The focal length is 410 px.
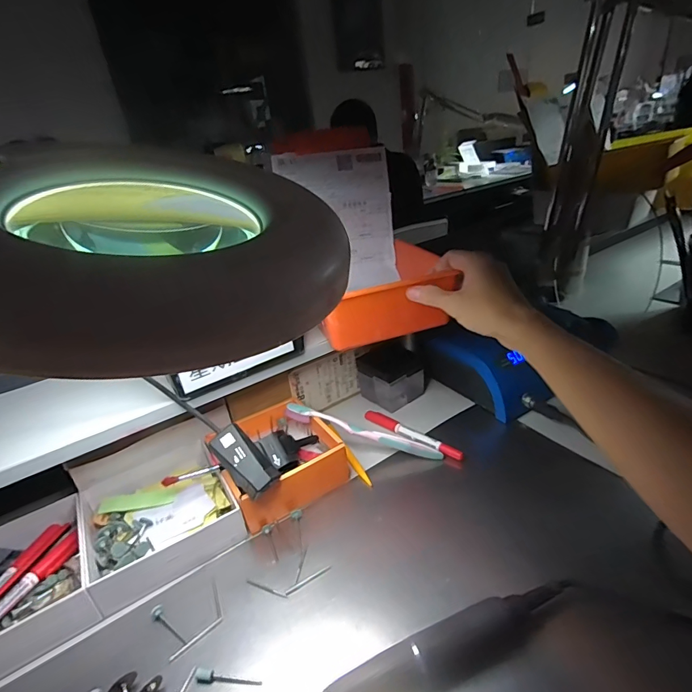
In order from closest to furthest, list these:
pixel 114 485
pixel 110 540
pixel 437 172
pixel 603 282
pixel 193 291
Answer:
pixel 193 291 → pixel 110 540 → pixel 114 485 → pixel 603 282 → pixel 437 172

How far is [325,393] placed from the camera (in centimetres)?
56.6

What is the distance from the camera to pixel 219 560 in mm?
387

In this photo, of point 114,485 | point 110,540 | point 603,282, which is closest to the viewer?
point 110,540

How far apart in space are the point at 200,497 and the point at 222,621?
126 mm

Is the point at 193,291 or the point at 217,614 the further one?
the point at 217,614

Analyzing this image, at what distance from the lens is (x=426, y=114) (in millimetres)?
2460

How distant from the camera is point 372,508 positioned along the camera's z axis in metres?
0.42

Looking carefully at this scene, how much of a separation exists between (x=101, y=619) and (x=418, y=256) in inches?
18.48

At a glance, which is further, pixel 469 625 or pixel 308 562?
pixel 308 562

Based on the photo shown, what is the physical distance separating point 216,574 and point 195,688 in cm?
8.9

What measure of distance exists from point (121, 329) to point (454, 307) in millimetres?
292

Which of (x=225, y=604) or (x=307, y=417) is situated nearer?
(x=225, y=604)

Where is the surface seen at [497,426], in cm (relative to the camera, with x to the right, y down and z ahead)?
(18.7, 9.9, 51.1)

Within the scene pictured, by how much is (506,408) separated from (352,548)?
0.820 ft

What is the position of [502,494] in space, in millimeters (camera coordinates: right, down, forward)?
(158, 150, 418)

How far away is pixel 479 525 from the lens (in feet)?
1.28

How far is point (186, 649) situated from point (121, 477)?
0.679ft

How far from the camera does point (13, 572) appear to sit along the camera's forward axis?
0.37m

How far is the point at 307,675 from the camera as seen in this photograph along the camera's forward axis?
295 mm

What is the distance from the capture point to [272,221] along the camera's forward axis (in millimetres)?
232

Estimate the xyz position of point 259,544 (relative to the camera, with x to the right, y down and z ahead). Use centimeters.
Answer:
(-8.3, 19.1, 39.8)

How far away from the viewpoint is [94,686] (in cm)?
30.4
